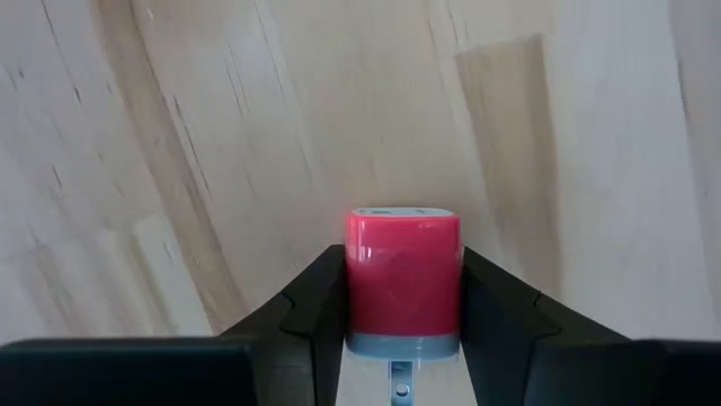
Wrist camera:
How far would I have to move to get from the red charger block located at column 402, row 276 to the spot at column 250, row 206 in a straight line? Measure in centimeters. Reply in plain English.
Answer: ~4.9 cm
The spot at column 410, row 347 to the spot at column 603, row 270, how far? Measure in centimeters. Reply in plain English.
Answer: ~9.2 cm
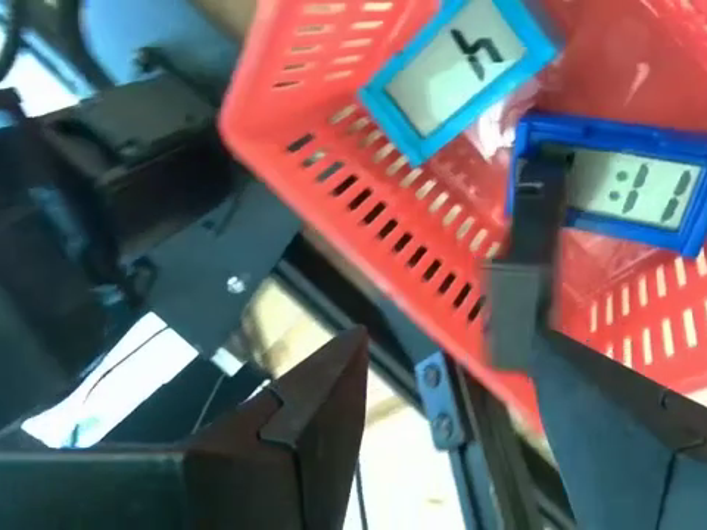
How far would I have to move to get from the spot at column 444, row 122 to the red plastic basket located at column 370, row 193 in a straight line? Measure in centimeters. Reply in plain English.
Answer: ~3.6 cm
The spot at column 330, row 504 to the spot at column 298, row 52, how far? Measure in centimeters. Reply in plain English.
Answer: ~12.4 cm
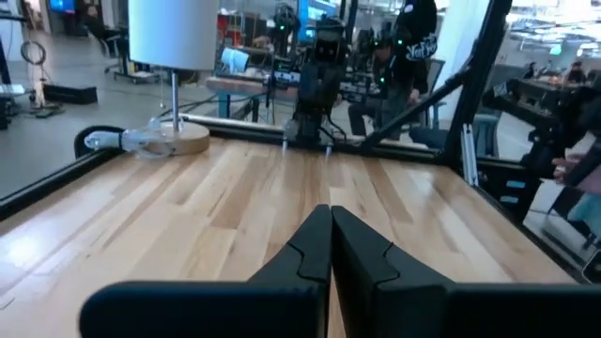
How far would I have to move to get from the spot at column 47, row 252 to the spot at column 163, row 171 in a straight line? Measure in centimeters. Reply in plain English.
Answer: ~17.9 cm
The spot at column 25, row 98 to the spot at column 186, row 143, how far? Measure in centimeters. Reply in plain English.
Answer: ~322.6 cm
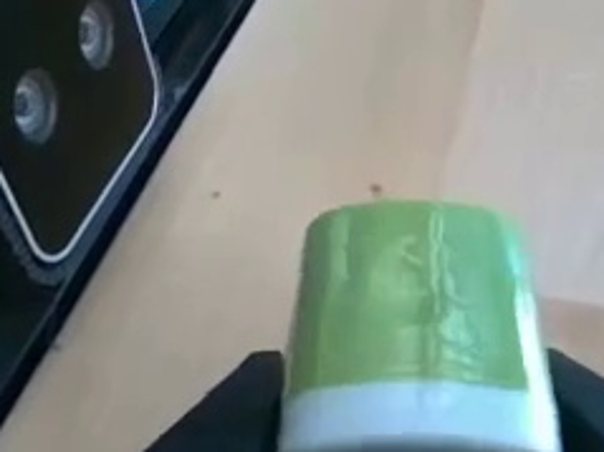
How far would I have to move to get from the spot at column 430, row 430 to the spot at column 64, row 390 in a straight line? Measure in centimeters. Reply in plain English.
Answer: ~5.8 cm
The spot at column 430, row 417 to the spot at column 501, row 354, how far? Measure in centimeters. Reply in plain English.
Answer: ~1.1 cm
